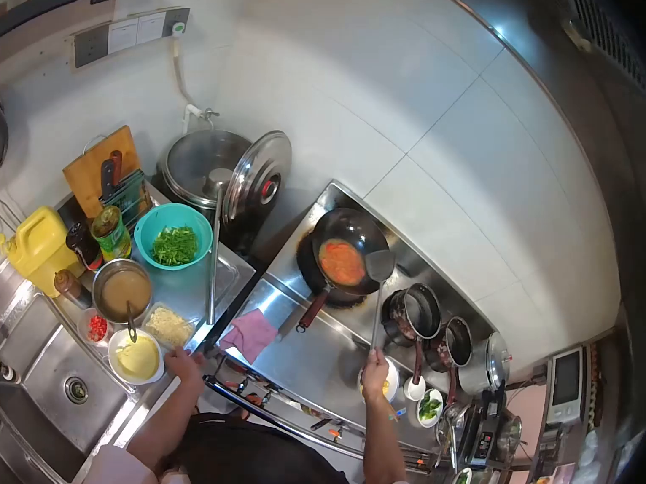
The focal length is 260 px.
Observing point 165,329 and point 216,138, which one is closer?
point 165,329

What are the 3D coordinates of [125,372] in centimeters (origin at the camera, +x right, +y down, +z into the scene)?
(-51.4, 35.0, 46.9)

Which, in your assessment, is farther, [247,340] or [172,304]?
[247,340]

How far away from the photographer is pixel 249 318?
2.501 feet

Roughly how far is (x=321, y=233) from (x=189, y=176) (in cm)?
52.3

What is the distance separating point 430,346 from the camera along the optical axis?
1014 mm

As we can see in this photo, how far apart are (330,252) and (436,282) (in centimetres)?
62.6

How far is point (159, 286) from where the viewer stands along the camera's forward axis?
2.194 ft

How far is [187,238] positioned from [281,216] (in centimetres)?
62.9

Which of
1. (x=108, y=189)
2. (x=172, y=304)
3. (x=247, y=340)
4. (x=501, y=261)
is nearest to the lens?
(x=108, y=189)

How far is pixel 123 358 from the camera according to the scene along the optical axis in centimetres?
47.9

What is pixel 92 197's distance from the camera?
464 mm

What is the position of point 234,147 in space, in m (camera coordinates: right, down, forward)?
(-0.366, -0.406, 1.002)

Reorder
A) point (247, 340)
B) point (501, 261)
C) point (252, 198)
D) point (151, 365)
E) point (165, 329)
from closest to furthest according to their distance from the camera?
point (151, 365) < point (165, 329) < point (247, 340) < point (252, 198) < point (501, 261)

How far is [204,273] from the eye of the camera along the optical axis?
2.472ft

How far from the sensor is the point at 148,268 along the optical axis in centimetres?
67.7

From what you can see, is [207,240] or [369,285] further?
[369,285]

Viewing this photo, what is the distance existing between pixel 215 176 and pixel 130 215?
1.072ft

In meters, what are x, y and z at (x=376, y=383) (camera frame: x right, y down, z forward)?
(0.139, 0.339, 0.549)

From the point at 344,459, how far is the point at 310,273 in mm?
738

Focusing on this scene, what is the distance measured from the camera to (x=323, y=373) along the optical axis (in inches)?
32.42

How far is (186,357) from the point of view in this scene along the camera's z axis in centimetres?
52.3

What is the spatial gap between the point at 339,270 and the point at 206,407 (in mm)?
1065
